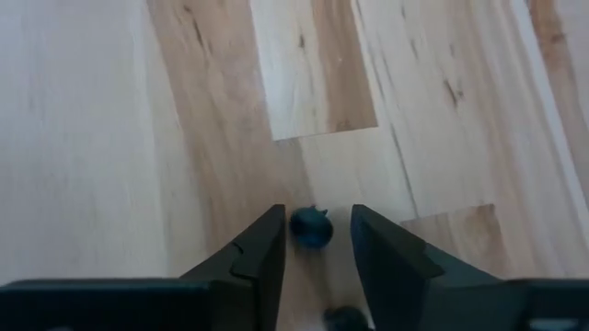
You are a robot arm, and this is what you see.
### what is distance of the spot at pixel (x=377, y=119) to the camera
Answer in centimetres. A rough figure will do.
12 centimetres

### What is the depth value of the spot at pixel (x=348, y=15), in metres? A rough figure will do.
0.13 metres

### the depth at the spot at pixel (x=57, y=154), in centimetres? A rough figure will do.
11 centimetres

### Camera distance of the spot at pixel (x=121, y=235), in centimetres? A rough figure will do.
10 centimetres

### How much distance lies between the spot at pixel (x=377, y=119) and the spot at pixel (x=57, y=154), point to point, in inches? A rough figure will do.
5 inches

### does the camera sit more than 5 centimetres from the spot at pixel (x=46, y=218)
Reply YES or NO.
YES

